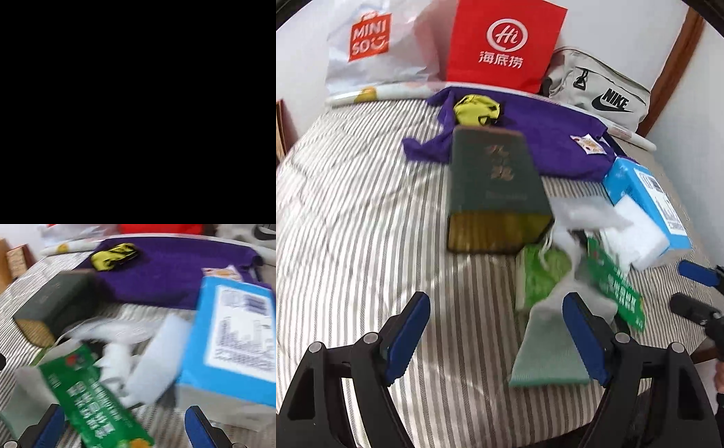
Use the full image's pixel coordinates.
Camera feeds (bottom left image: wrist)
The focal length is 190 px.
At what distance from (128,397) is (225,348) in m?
0.096

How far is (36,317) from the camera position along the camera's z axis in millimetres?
211

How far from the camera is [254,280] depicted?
0.285 metres

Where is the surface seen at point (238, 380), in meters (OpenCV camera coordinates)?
(0.074, 0.030, 0.125)

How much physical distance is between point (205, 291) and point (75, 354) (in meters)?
0.156

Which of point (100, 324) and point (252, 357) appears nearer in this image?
point (252, 357)

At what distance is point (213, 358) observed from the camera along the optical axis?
14.1 centimetres

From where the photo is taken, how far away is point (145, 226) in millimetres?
479

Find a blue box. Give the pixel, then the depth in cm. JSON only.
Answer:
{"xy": [236, 337], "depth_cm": 15.1}

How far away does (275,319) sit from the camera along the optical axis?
0.530 feet

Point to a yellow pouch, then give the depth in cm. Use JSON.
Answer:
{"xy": [116, 256], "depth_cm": 36.1}

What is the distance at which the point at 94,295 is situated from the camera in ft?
0.912

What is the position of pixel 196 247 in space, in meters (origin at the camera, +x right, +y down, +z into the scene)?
(0.130, -0.194, 0.379)

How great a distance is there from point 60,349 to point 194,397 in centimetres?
14.6

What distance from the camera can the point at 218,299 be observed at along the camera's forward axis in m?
0.187

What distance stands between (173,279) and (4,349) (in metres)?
0.316

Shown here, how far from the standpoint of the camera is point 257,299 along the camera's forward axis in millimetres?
182

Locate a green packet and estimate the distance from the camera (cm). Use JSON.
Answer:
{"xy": [95, 407], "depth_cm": 16.5}

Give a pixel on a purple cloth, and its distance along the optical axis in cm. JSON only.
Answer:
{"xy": [177, 268], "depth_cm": 35.3}

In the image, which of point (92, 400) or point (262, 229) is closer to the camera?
point (92, 400)
